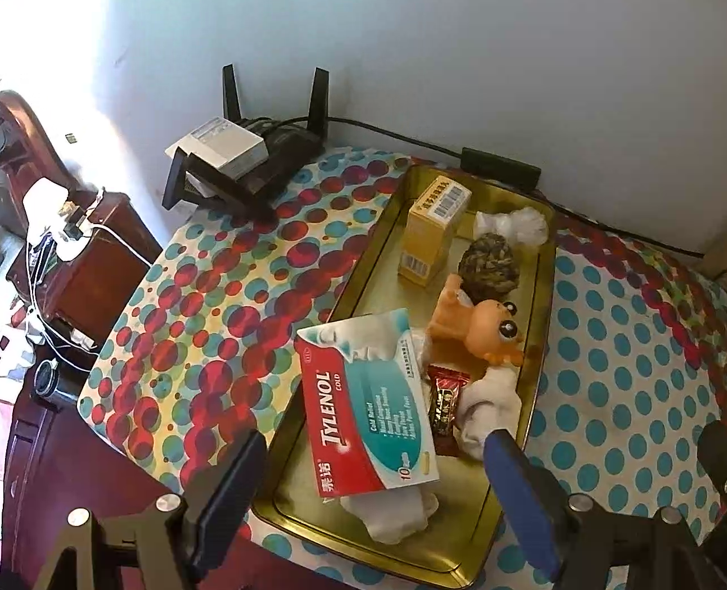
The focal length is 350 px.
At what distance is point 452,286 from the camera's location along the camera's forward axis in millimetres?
257

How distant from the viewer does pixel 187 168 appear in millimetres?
267

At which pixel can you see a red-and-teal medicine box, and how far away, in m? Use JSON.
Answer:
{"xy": [369, 410], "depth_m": 0.184}

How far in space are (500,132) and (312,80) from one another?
23.5cm

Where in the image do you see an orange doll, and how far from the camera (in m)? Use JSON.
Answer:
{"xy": [484, 331], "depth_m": 0.240}

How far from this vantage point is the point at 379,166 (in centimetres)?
40.6

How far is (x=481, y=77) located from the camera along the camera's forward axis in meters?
0.305

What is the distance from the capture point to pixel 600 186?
35.5 centimetres

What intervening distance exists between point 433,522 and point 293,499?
107mm

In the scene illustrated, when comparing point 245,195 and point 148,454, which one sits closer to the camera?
point 148,454

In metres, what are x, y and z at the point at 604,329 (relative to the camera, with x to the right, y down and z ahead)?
(0.233, 0.027, 0.276)

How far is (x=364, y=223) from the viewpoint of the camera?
0.358m

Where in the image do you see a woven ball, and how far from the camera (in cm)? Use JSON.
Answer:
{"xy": [490, 264], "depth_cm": 26.6}

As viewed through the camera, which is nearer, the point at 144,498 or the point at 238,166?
the point at 238,166

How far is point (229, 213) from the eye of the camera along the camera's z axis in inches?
14.93

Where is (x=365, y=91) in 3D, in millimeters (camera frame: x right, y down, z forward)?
(1, -241, 357)

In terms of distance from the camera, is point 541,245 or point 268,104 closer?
point 541,245

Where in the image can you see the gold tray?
(540, 309)

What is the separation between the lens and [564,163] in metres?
0.364

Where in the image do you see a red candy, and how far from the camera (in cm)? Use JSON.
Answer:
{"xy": [445, 404], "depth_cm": 23.1}

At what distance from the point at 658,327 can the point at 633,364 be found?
0.216ft

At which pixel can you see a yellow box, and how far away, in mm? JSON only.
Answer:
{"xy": [430, 230], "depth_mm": 254}

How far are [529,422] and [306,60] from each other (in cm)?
43.6
